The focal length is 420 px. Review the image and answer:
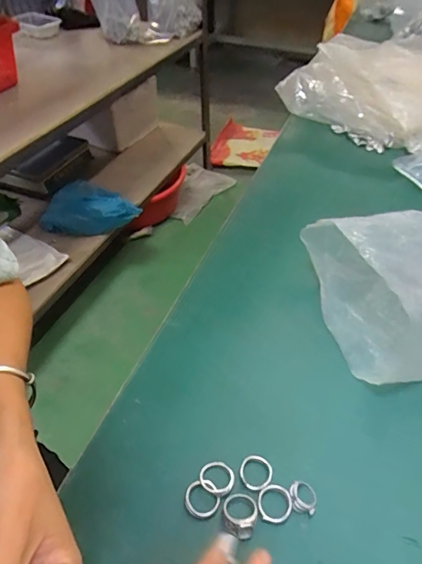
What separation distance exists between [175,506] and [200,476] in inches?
0.95

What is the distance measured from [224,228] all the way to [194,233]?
1.191 meters

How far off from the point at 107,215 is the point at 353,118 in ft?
2.640

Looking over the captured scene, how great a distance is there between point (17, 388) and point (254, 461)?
0.550ft

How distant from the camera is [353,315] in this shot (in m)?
0.387

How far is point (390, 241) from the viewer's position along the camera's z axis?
332 millimetres

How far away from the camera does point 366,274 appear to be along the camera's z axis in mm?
418

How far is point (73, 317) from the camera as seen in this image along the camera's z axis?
145.1 centimetres

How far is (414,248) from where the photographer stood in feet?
1.100

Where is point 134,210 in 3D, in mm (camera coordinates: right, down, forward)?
(-236, -222, 1299)

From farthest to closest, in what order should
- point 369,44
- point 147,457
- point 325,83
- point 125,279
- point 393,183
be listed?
point 125,279, point 369,44, point 325,83, point 393,183, point 147,457

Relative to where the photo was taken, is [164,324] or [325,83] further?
[325,83]

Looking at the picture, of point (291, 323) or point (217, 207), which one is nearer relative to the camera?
point (291, 323)

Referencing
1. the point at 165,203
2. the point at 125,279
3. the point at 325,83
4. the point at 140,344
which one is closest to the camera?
the point at 325,83

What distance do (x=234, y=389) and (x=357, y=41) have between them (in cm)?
89.1

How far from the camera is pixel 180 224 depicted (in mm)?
1701

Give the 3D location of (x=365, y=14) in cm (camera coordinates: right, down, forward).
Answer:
(39.4, -68.1, 107.2)

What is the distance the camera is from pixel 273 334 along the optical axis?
37.8 centimetres

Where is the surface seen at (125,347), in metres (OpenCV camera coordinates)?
(-0.244, 0.186, 1.201)

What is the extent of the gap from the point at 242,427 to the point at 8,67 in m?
1.221

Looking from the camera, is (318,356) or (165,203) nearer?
(318,356)

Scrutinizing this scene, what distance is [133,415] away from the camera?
317 millimetres

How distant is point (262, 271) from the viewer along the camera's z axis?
440 mm
